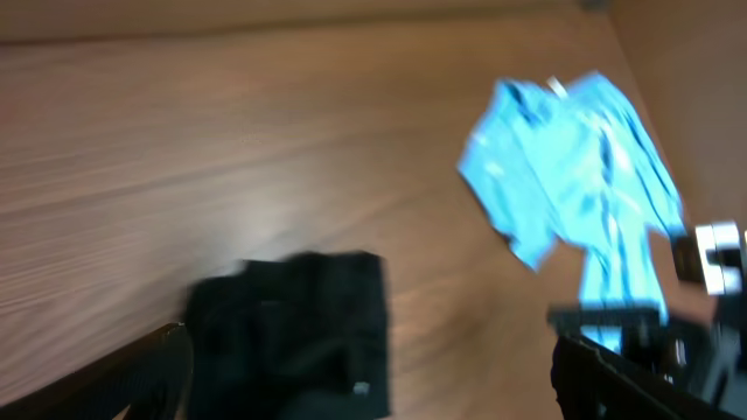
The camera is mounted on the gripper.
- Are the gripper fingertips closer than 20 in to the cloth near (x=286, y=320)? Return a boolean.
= true
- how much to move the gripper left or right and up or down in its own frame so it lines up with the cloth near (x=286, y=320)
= 3.3 in to the left / 6.9 in down
